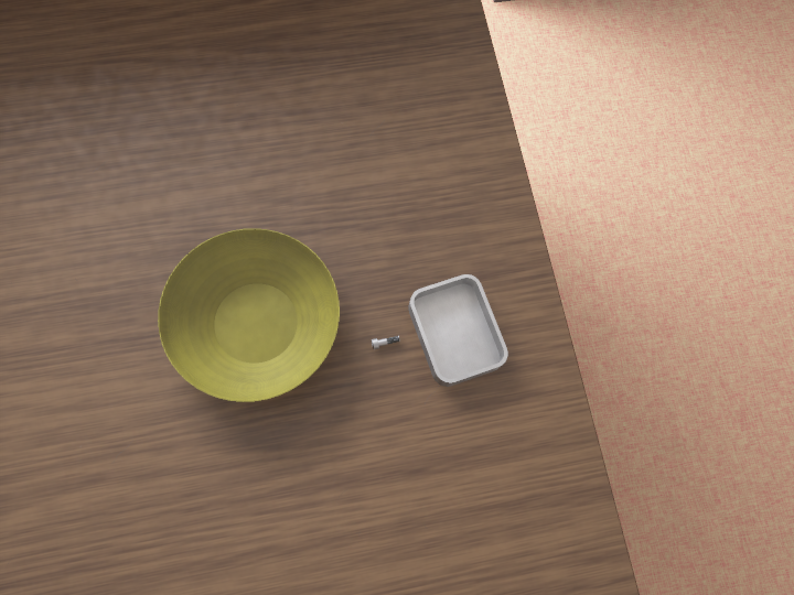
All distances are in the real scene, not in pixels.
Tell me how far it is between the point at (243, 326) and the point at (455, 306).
25.3 cm.
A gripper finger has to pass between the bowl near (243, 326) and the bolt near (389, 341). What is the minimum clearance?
5.3 cm.
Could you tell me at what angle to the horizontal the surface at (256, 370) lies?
34°.
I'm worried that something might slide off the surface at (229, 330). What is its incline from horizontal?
0°.
